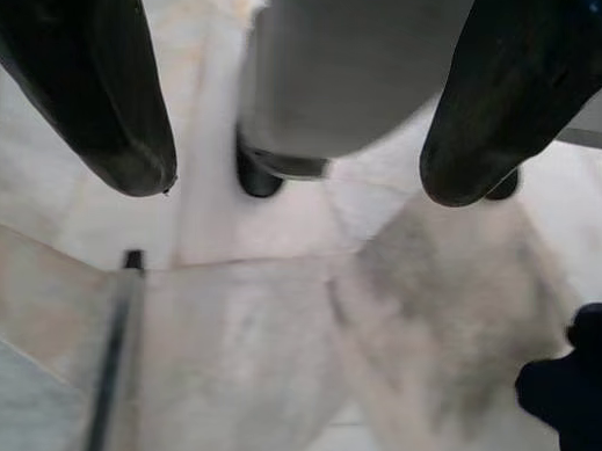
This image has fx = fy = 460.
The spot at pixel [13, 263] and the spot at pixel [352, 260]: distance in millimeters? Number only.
417
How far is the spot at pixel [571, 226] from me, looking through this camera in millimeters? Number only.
658
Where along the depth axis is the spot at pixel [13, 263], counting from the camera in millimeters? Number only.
546
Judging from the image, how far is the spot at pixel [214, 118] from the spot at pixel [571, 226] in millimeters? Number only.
515
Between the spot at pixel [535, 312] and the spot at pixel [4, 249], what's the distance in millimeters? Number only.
694
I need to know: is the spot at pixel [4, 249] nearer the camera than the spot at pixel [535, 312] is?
Yes.
